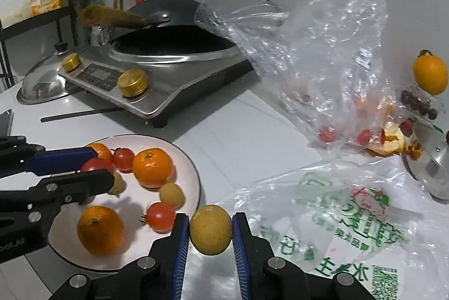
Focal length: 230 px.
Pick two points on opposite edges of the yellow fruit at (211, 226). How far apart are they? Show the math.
Physical size ≈ 2.8 cm
Edge pixels: (211, 204), (211, 256)
Size in the image = 256 - 204 = 52 px
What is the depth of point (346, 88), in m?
0.293
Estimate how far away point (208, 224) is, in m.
0.113
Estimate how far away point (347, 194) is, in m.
0.230
